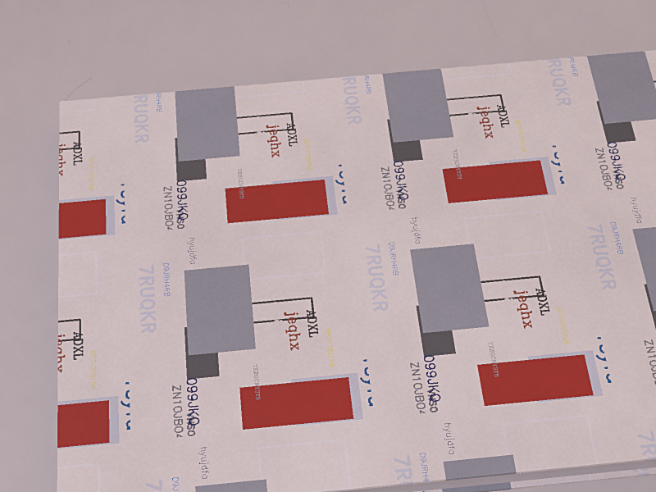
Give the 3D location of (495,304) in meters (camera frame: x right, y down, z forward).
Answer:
(0.041, 0.014, 0.320)

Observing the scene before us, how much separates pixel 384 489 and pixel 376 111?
10.5cm

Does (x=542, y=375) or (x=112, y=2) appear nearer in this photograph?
(x=542, y=375)

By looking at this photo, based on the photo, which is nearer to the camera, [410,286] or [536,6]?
[410,286]

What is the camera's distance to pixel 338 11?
1.258 feet

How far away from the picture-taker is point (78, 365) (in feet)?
1.024

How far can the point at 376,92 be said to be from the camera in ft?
1.161

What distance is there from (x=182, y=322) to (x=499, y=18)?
13.8 centimetres

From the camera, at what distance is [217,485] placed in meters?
0.296

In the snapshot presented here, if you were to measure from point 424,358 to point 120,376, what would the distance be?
0.073m

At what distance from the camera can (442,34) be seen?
14.91 inches

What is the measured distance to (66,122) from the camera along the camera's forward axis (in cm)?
34.9

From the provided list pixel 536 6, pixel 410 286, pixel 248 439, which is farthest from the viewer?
pixel 536 6

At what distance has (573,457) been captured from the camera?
0.981 ft

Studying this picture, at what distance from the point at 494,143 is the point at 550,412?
78 mm

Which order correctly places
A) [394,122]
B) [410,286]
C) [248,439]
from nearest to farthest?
1. [248,439]
2. [410,286]
3. [394,122]

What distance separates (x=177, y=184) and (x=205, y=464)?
0.257 feet

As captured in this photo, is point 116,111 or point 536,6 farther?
point 536,6

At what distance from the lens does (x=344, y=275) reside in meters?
0.324

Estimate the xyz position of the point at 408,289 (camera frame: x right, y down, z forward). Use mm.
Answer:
(20, 11, 322)

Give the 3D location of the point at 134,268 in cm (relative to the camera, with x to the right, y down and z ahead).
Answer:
(-4.9, 0.6, 32.6)

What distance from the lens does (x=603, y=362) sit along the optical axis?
0.311 metres

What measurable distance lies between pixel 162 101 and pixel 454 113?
0.261ft
